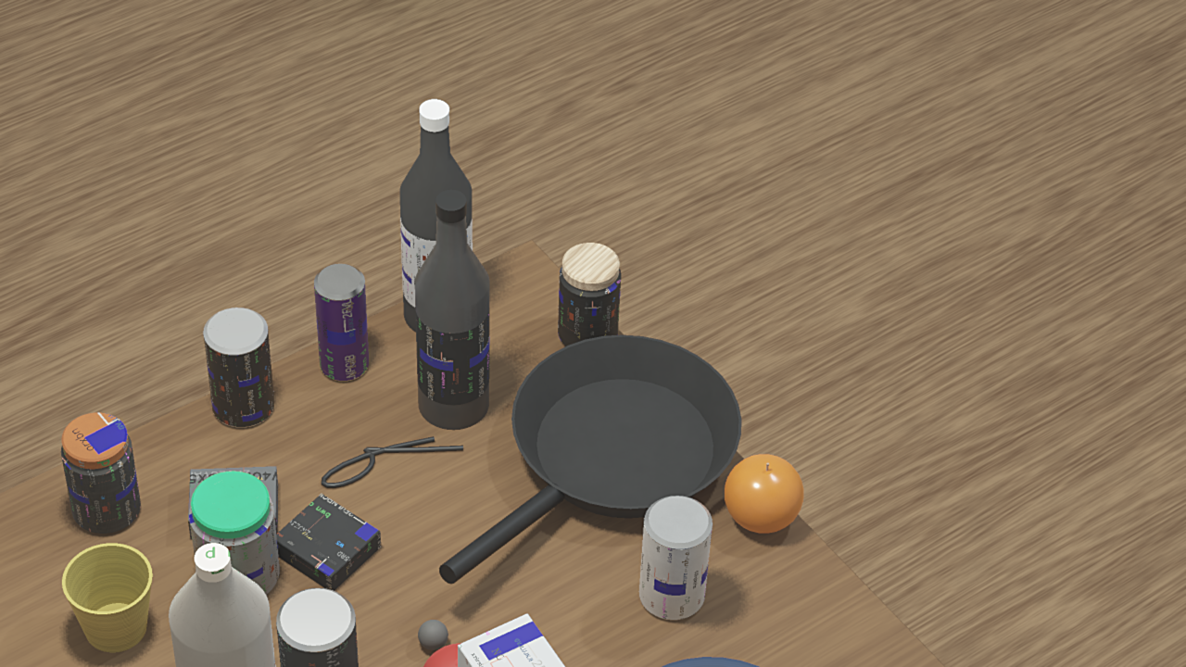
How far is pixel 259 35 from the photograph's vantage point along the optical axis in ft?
14.910

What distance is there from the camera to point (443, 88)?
4.464m

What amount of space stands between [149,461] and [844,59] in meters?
2.188

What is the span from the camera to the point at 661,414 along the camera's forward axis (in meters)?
2.720

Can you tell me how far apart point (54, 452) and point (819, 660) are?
1.718 m

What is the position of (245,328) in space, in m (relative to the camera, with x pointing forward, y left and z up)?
(2.625, 0.358, 0.005)

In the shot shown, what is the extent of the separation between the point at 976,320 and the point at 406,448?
1667 millimetres

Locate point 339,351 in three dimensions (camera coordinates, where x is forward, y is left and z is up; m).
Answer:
(2.703, 0.268, -0.019)

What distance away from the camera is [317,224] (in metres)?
4.224

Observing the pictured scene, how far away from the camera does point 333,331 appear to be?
8.797 feet

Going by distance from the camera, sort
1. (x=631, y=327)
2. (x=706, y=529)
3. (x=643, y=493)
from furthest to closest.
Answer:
(x=631, y=327), (x=643, y=493), (x=706, y=529)

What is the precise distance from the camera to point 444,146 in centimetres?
261.9

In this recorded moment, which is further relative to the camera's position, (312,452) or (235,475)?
(312,452)

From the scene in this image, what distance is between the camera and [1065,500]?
386.9 centimetres

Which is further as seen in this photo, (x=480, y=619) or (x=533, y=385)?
(x=533, y=385)

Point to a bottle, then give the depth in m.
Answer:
(452,323), 2.581 m

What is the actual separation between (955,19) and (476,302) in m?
2.267

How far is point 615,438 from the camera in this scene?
2695 millimetres
